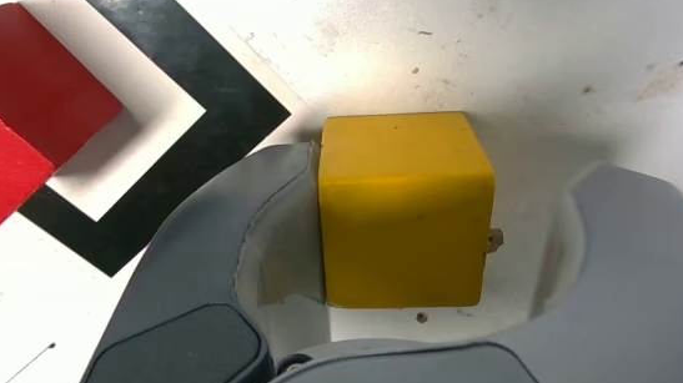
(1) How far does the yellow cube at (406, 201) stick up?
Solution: I'd say 0.046 m.
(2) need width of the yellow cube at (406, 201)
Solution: I'd estimate 0.037 m.
